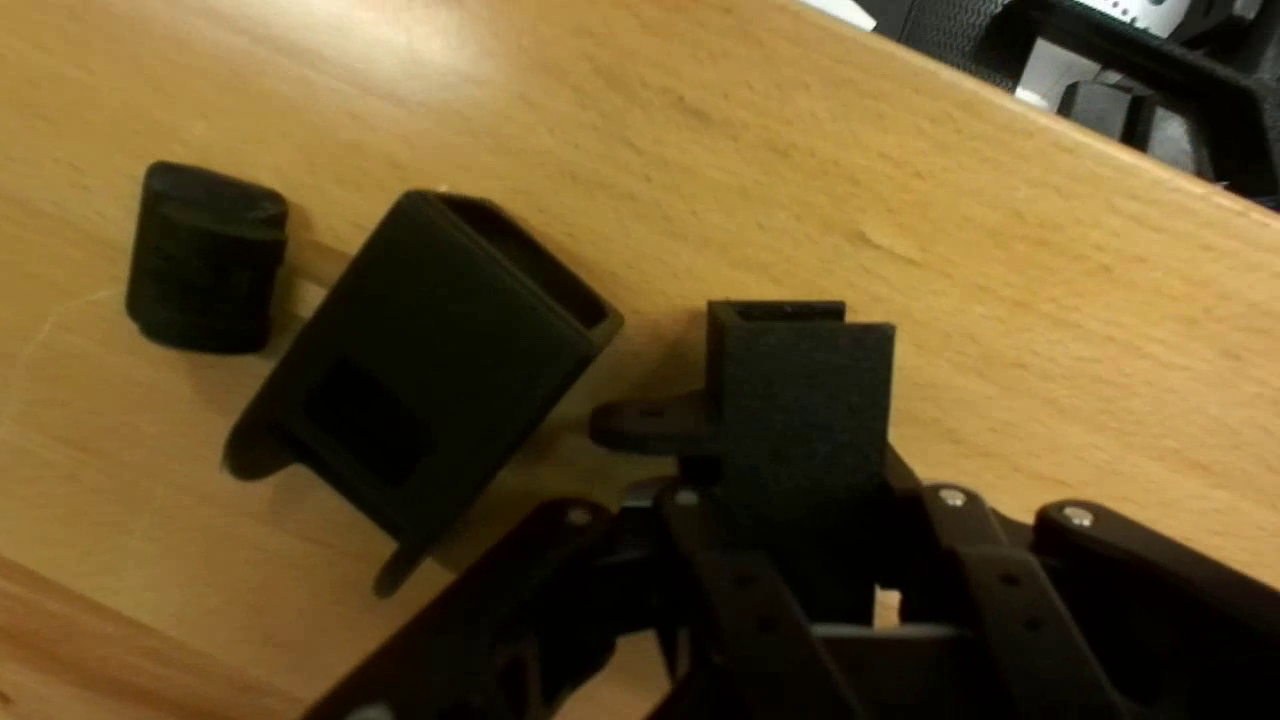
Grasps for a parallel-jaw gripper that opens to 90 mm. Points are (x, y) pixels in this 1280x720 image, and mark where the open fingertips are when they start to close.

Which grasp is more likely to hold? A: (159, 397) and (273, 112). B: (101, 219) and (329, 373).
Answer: A

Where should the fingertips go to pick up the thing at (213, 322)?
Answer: [[199, 379], [277, 152]]

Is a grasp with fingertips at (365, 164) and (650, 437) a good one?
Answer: Yes

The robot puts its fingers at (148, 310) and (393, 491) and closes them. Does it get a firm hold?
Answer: No

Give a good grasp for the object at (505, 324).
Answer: [[308, 308], [538, 503]]

